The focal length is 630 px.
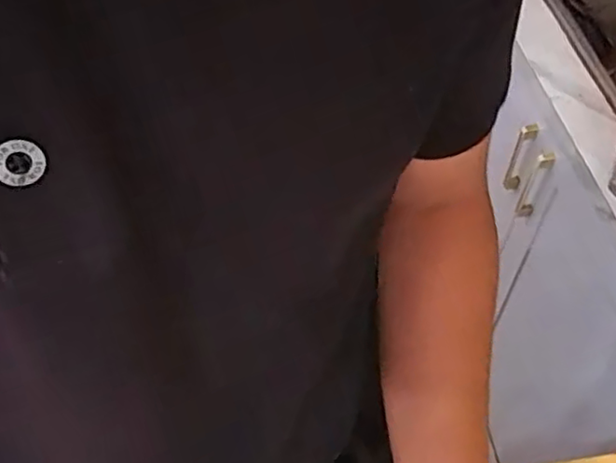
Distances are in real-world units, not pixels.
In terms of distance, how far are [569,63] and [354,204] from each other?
26.72 inches

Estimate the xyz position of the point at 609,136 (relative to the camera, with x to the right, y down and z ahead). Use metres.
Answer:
(0.378, -0.119, 0.760)

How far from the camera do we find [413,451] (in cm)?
38.9

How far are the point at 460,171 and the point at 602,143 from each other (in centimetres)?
49.0

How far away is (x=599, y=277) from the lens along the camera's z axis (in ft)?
2.511

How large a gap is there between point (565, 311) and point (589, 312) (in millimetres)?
52

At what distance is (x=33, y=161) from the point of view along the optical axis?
171mm

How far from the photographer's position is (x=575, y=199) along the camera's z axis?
0.796 m

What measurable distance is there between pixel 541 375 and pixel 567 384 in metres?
0.051

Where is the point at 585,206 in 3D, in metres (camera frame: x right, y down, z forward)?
(0.350, -0.032, 0.772)

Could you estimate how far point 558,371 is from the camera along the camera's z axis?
0.881 m

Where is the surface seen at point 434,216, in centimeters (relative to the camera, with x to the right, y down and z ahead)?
(7.5, -1.0, 36.7)

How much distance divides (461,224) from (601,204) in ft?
1.452

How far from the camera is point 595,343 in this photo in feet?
2.628

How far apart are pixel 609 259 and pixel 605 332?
0.102 metres

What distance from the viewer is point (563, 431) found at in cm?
87.3

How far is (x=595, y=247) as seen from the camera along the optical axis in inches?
30.02

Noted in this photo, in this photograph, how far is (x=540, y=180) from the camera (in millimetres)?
854
